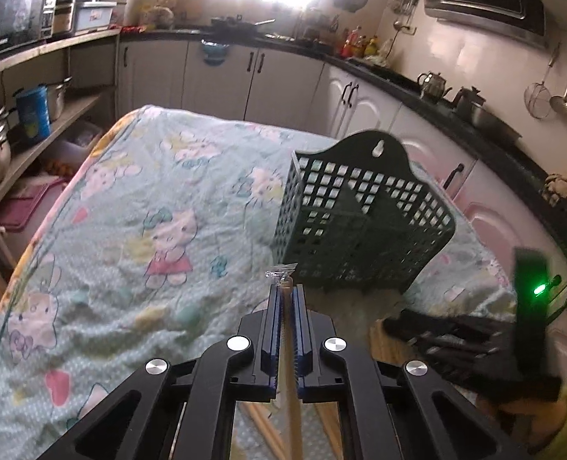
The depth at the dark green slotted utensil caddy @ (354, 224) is 21.9 cm.
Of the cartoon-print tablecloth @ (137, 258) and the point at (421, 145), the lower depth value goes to the cartoon-print tablecloth @ (137, 258).
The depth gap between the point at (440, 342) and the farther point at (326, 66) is 119.8 cm.
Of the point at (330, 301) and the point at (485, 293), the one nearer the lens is the point at (330, 301).
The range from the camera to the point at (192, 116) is 52.1 cm.
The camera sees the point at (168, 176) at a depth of 36.3 cm.
